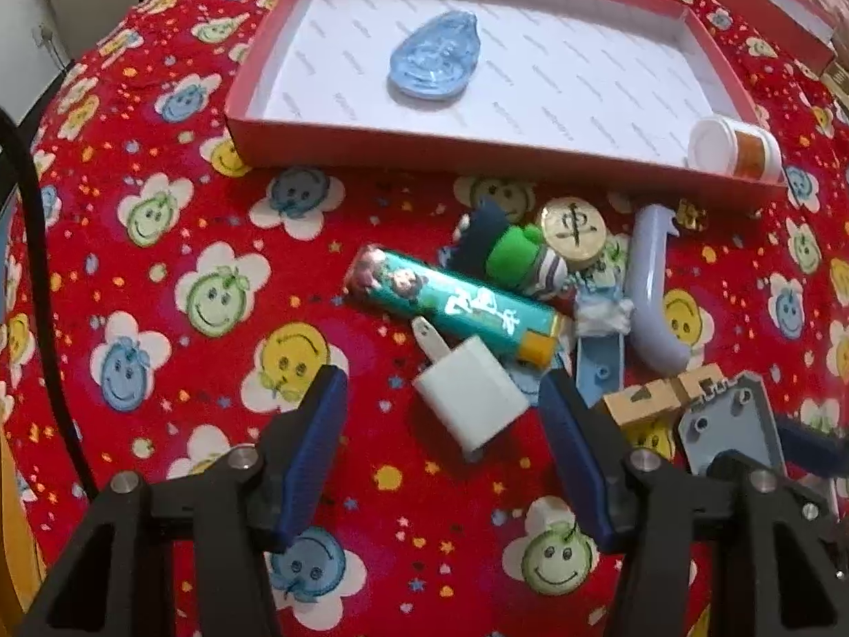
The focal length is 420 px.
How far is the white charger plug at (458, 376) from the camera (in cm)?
12.8
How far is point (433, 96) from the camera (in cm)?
19.5
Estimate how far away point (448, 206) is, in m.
0.18
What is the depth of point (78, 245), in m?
0.15
